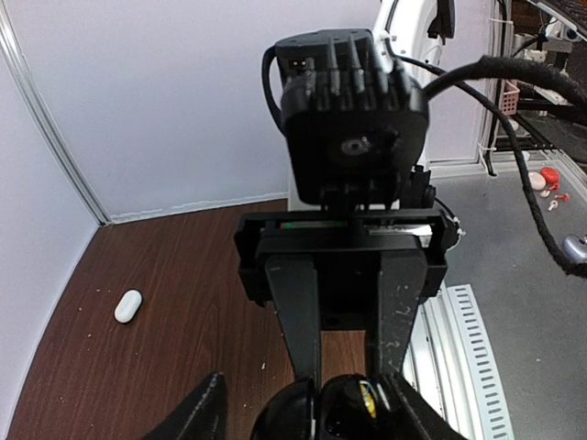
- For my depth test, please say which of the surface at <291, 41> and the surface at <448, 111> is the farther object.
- the surface at <448, 111>
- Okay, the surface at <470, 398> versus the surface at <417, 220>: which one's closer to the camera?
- the surface at <417, 220>
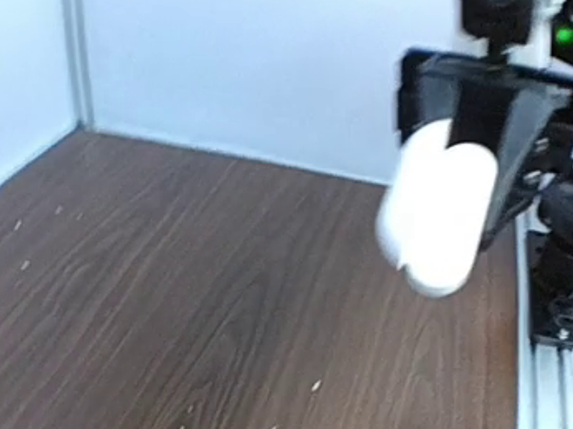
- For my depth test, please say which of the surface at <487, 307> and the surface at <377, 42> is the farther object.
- the surface at <377, 42>
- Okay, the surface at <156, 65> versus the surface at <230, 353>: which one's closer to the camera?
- the surface at <230, 353>
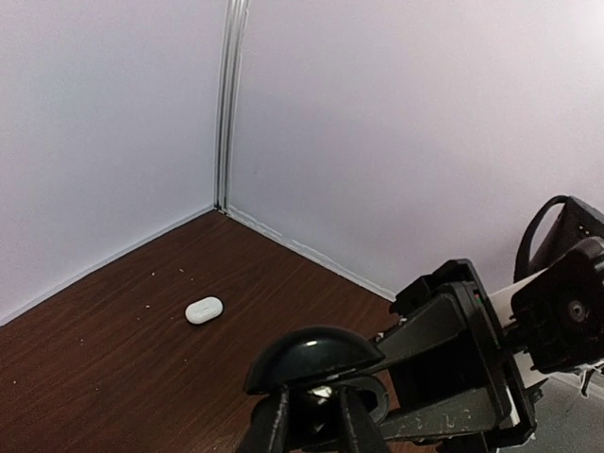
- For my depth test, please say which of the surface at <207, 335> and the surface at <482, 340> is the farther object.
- the surface at <207, 335>
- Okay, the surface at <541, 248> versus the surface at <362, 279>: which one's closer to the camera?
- the surface at <541, 248>
